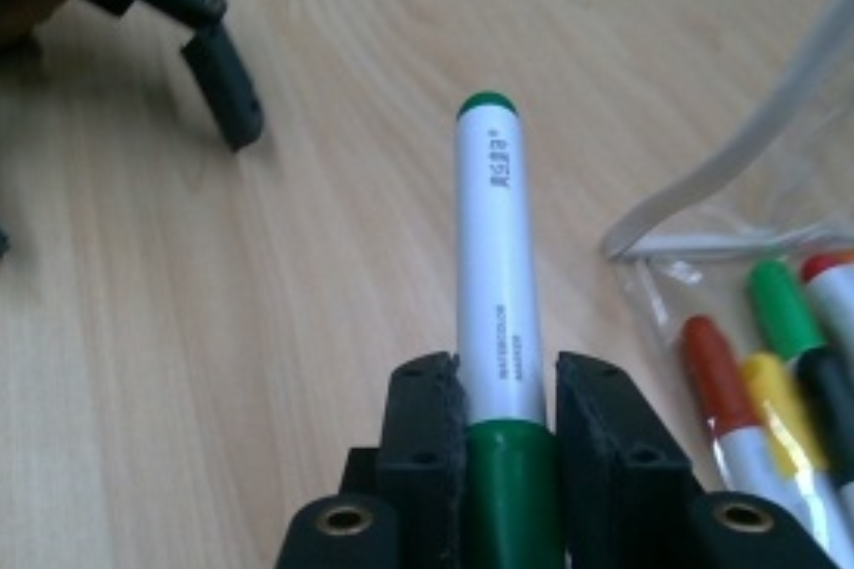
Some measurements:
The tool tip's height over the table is 90 millimeters.
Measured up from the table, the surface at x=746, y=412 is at 16 millimeters.
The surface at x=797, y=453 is 16 millimeters above the table.
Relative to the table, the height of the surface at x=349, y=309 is 0 millimeters.
